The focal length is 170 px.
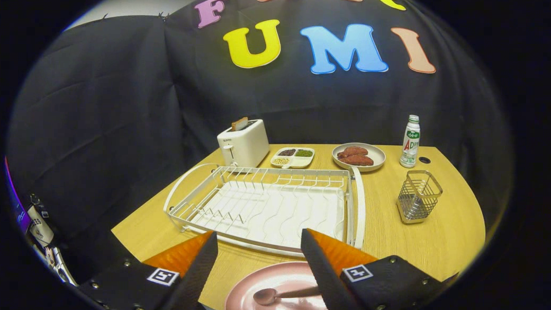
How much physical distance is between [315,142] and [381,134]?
33.0 centimetres

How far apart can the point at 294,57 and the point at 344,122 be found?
40.6cm

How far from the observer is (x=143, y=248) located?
275 mm

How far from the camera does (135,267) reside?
0.05 meters

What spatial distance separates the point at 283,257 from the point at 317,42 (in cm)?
88.3

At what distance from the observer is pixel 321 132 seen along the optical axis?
2.587 feet

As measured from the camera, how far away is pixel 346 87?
2.190ft

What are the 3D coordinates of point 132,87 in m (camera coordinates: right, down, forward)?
(-0.764, -0.447, 0.632)

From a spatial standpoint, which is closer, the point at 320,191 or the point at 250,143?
the point at 320,191

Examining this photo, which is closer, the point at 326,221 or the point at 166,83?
the point at 326,221

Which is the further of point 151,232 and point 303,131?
point 303,131

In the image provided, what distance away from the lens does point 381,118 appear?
0.67 meters

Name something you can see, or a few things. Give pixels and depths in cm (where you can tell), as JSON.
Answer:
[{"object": "bottle", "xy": [411, 141]}, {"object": "white wire dish rack", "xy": [265, 206]}, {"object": "spoon", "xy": [272, 295]}, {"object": "small wire basket", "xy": [418, 196]}, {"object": "white toaster", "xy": [243, 143], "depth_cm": 57.2}]

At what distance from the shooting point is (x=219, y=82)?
0.81 m

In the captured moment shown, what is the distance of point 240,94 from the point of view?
32.00 inches

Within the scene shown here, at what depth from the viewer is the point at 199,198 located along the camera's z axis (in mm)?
480

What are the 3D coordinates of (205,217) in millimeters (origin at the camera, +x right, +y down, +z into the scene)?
(-177, 182, 389)

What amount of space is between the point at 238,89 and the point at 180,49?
542mm
